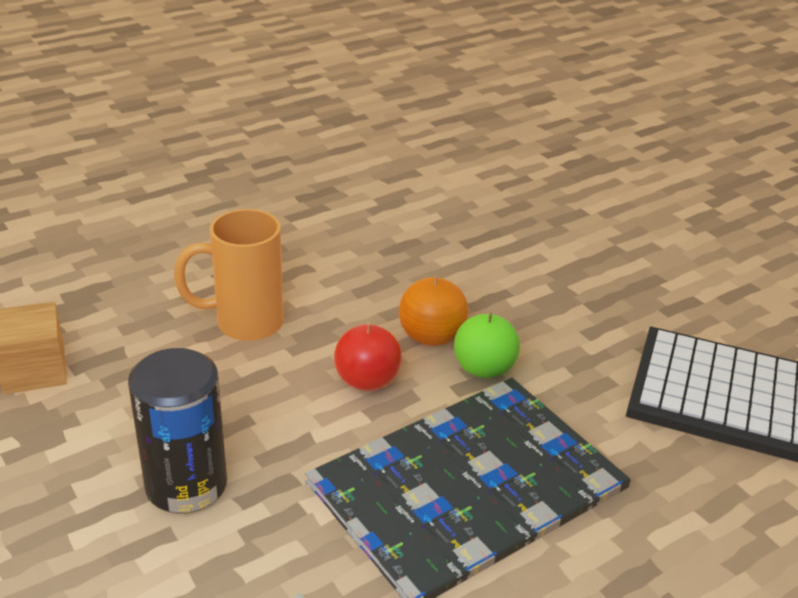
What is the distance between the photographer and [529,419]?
89.2 cm

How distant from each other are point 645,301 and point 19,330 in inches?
24.29

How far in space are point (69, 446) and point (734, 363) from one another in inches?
24.01

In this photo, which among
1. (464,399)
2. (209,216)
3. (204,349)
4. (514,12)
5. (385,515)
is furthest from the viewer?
(514,12)

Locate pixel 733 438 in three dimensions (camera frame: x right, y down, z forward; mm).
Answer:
(292, 122, 884)

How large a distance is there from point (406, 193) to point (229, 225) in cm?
31.0

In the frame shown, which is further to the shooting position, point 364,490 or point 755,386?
point 755,386

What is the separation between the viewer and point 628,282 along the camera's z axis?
1086 millimetres

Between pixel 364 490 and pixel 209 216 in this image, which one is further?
pixel 209 216

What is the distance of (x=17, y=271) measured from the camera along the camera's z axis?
1.059 metres

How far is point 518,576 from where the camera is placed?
30.16 inches

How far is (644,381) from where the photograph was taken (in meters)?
0.934

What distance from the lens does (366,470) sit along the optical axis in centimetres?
83.5

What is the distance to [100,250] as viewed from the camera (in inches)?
43.15

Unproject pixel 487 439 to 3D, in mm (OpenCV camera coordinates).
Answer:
(76, 121, 869)

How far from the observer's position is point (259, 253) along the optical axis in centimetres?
92.6

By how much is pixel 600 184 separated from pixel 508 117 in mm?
204
